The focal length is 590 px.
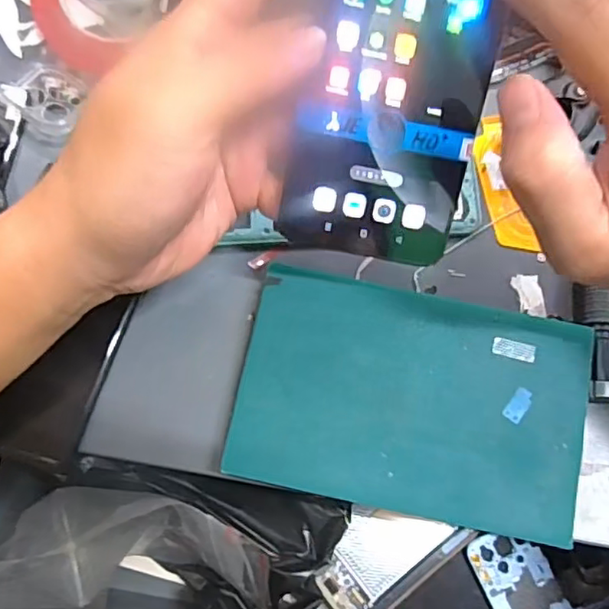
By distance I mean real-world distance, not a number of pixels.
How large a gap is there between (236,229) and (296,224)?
2.78 inches

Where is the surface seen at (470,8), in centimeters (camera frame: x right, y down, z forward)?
(6.4, -11.3, 23.9)

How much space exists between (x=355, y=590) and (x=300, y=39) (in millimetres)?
356

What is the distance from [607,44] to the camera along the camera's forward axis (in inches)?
7.65

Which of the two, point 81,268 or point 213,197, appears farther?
point 213,197

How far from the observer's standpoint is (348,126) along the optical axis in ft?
0.814

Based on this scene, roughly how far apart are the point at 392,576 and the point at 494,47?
33.9cm

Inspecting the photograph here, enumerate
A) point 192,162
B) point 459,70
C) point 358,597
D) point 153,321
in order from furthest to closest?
point 358,597 > point 153,321 > point 459,70 > point 192,162

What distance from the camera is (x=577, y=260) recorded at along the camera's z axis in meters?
0.207

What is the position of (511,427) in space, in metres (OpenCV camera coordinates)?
(0.098, 0.059, 0.280)

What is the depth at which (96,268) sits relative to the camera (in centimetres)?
23.4

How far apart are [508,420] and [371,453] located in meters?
0.067

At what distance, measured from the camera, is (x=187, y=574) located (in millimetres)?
410

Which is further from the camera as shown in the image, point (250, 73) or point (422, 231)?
point (422, 231)

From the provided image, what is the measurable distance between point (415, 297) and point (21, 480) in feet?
0.885

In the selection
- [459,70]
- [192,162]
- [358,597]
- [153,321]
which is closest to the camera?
[192,162]

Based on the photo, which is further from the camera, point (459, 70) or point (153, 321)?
point (153, 321)

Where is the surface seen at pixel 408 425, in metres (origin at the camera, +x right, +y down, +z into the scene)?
(0.049, 0.058, 0.280)

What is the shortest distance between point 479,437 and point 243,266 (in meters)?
0.147

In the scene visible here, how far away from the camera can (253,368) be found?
28.9cm

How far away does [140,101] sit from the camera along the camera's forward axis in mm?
213

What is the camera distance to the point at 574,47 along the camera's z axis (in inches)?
7.90

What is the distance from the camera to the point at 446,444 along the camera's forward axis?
0.908ft
